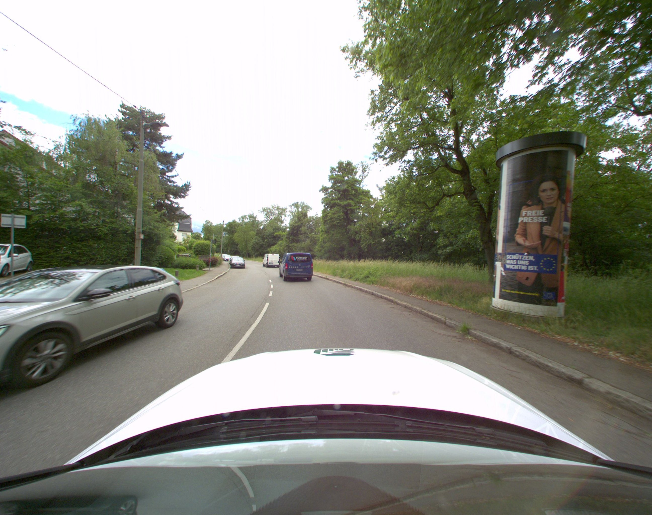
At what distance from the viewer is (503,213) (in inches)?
235

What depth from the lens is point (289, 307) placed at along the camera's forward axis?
25.8 feet

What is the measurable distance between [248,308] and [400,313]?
15.1 feet

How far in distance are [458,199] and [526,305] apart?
9.00m

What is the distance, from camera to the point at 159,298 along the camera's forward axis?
17.5 feet

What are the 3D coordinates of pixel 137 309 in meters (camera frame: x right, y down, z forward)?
(-3.70, 1.01, 4.68)

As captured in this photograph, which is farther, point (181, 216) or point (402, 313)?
point (181, 216)

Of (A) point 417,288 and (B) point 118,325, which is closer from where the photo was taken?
(B) point 118,325

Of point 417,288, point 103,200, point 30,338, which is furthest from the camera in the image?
point 103,200

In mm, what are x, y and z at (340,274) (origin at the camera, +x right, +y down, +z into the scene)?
(703, 1379, 18039)

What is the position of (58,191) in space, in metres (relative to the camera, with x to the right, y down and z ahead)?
(-16.75, -3.90, 15.03)

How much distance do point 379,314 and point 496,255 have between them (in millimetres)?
3286

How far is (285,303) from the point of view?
8.39 metres

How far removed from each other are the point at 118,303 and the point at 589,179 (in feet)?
70.5

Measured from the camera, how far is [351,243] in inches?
1263

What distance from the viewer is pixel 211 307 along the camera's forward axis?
8.07 meters

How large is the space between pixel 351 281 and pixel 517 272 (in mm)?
9833

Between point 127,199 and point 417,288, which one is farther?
point 127,199

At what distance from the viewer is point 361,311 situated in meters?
7.04

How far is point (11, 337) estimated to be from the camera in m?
3.09

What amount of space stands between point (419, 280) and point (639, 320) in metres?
5.74

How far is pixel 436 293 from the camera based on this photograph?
8564 mm

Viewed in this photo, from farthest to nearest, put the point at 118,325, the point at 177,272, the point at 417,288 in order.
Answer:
the point at 417,288 > the point at 177,272 > the point at 118,325
